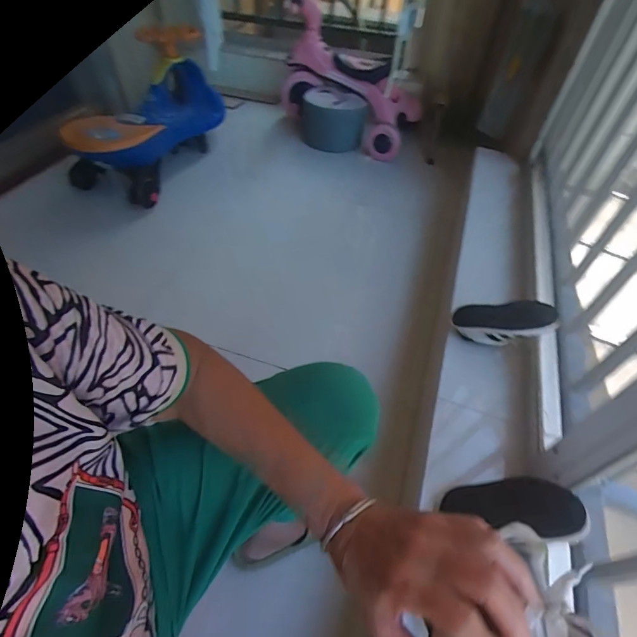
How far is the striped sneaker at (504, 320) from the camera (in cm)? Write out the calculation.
Opposite edges: (453, 327), (558, 319)
Actual size parallel to the image plane: about 21.3 cm
Size in the image = sqrt((558 - 453)^2 + (327 - 319)^2) = 105 px
Focal length: about 390 px
Distance from the camera = focal length * actual size / size in the image = 390 * 21.3 / 105 = 79.1 cm
